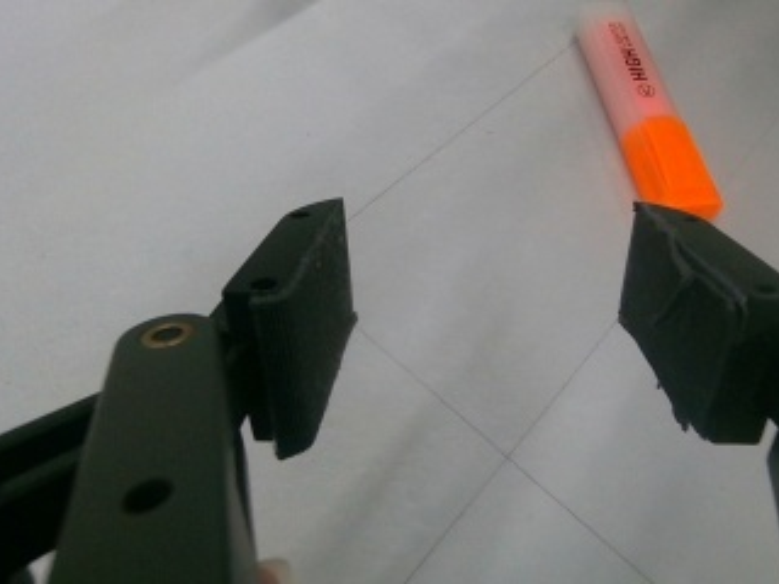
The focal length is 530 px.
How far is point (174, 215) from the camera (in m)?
0.18
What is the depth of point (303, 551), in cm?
13.0
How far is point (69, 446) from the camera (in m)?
0.07
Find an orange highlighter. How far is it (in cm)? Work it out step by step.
Position in the image: (656, 139)
Endpoints: (615, 128), (670, 102)
Span in the image = sqrt((670 - 615)**2 + (128 - 102)**2) = 61 px
Physical span ~ 2.2 cm
Depth = focal length * physical span / span in the image = 530 * 2.2 / 61 = 19.1 cm
